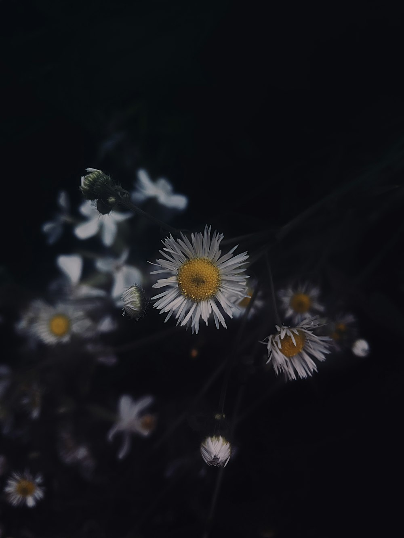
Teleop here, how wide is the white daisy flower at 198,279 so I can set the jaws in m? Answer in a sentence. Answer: I'd put it at 0.019 m.
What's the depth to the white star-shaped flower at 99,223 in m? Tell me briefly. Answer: 0.114 m from the camera.
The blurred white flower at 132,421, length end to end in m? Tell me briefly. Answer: About 0.017 m.
